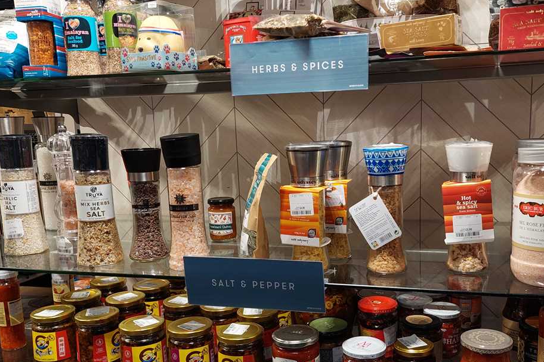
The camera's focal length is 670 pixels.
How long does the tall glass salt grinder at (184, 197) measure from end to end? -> 21 centimeters
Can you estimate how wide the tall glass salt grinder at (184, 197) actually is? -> 5 centimeters
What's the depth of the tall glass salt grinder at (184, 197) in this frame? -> 102 centimeters
